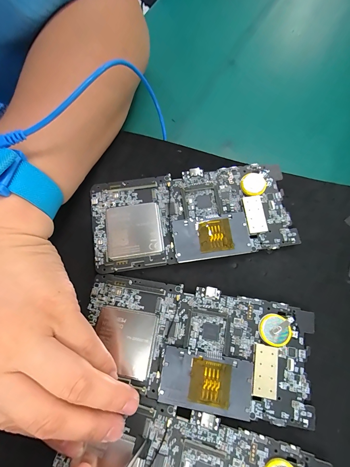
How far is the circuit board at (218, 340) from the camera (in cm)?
16.7
